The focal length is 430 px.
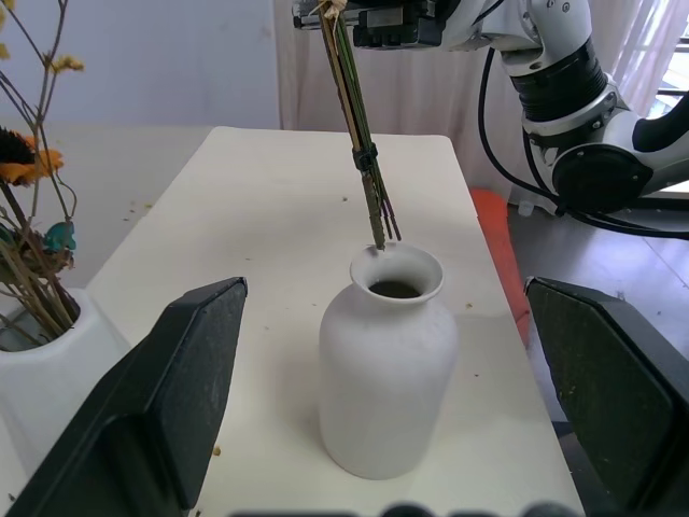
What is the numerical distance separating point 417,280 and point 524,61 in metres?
0.202

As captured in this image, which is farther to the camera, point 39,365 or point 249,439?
point 249,439

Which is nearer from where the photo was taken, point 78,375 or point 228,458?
point 78,375

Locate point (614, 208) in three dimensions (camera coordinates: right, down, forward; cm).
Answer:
(21.7, -4.2, 33.5)

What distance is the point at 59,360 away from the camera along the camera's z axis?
0.182 m

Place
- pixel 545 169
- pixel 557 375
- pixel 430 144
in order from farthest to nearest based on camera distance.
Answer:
pixel 430 144
pixel 545 169
pixel 557 375

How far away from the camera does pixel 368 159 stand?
0.178 meters

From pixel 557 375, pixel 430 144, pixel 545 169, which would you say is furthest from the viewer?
pixel 430 144

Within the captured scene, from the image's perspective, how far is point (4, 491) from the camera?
24.2cm

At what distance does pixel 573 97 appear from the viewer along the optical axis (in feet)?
1.020

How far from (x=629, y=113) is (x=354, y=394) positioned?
297 mm

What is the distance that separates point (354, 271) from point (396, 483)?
0.453 feet

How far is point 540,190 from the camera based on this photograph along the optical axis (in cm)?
39.5

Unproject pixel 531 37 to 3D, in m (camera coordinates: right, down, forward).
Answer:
(0.128, -0.154, 0.286)

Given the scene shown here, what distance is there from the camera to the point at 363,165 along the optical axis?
18.1 centimetres

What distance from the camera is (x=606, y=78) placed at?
0.312 m

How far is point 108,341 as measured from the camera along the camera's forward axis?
7.69 inches

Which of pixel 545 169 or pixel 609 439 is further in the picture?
pixel 545 169

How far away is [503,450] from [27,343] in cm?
26.7

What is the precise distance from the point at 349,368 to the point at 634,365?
0.512ft

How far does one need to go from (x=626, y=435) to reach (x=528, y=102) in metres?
0.322

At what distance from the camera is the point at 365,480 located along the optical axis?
25.3 cm

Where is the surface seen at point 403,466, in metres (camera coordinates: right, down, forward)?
(0.035, 0.123, 0.249)
